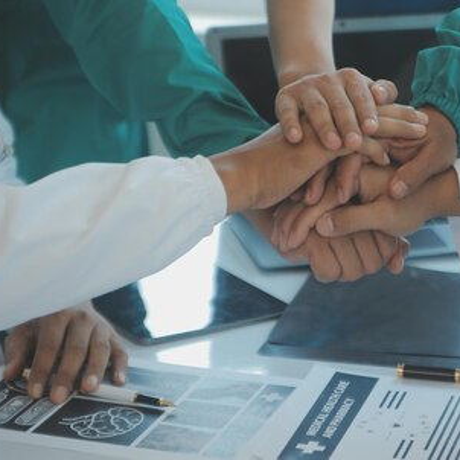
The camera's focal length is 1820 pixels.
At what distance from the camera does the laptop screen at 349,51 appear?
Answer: 204.3 cm
